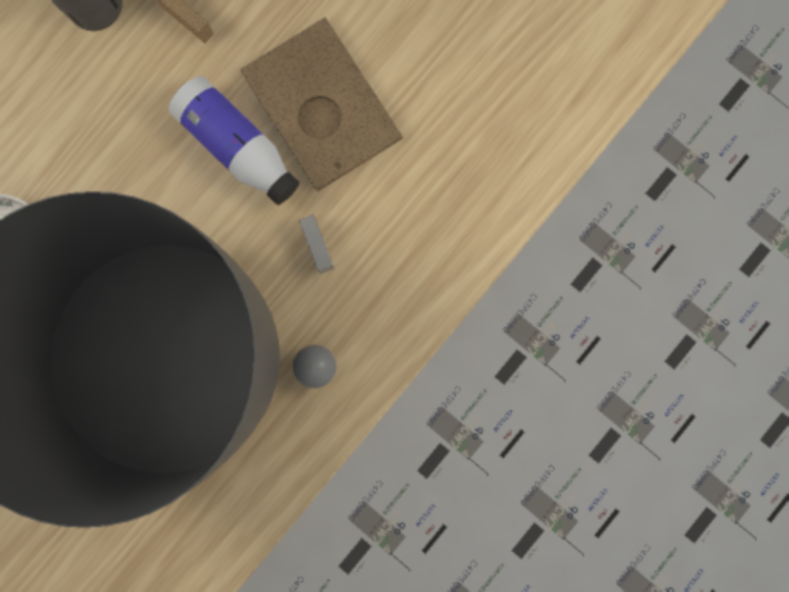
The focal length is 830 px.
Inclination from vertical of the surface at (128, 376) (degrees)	90 degrees
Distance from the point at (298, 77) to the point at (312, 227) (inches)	5.8in
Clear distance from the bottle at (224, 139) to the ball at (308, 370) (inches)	5.2in
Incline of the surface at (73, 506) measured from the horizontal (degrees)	88 degrees
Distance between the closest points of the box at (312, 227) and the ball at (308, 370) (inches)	2.6in
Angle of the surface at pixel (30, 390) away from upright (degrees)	5 degrees
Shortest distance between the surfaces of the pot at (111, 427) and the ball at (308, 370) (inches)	0.5in
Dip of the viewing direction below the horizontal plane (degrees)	85 degrees
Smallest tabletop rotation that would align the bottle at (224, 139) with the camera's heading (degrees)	43 degrees
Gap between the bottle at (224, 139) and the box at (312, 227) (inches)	1.0in
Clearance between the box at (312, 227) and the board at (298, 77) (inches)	1.0in
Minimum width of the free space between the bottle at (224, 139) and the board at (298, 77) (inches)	0.5in
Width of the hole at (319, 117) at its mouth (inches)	1.6in
